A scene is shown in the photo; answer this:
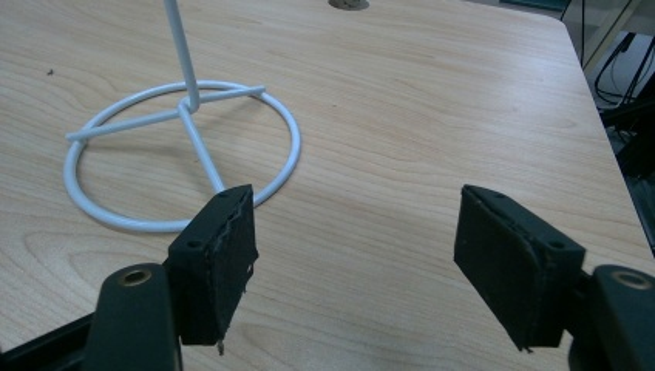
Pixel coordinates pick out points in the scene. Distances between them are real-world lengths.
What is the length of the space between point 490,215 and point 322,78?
216 millimetres

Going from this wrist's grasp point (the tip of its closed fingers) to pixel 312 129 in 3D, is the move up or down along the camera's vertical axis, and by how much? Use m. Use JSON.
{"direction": "up", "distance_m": 0.044}

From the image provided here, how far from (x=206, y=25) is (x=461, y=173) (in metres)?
0.281

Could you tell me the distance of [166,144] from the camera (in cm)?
20.7

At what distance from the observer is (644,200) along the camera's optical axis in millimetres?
1108

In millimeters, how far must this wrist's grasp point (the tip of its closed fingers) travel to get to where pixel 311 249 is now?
57

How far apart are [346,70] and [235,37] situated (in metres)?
0.115

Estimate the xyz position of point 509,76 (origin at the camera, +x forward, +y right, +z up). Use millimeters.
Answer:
(292, 160, 95)

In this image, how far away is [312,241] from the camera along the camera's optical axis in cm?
16.4

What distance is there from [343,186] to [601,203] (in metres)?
0.151

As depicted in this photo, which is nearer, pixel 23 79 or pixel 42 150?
pixel 42 150

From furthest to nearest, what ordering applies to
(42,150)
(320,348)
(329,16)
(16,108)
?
(329,16) > (16,108) > (42,150) > (320,348)

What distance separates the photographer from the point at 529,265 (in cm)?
6.9

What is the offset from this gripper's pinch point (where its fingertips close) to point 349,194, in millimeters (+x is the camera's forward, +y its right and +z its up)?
(75, 4, 2)

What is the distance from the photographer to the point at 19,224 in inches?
6.36

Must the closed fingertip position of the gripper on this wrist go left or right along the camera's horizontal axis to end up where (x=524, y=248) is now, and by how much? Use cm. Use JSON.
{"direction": "right", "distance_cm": 3.3}

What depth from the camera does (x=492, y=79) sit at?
0.288 metres

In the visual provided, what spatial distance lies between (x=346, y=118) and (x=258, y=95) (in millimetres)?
66

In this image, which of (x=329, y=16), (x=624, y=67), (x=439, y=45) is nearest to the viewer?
(x=439, y=45)

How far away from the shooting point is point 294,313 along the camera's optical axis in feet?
0.459

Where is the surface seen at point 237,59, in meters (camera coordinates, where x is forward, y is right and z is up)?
(0.286, -0.077, 0.107)

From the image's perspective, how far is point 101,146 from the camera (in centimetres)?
20.2

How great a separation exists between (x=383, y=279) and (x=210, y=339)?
98 millimetres

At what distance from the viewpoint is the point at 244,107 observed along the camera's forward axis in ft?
0.783

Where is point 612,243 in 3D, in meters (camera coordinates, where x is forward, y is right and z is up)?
(0.174, 0.149, -0.030)

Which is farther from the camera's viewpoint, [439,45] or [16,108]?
[439,45]

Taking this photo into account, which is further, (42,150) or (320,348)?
(42,150)
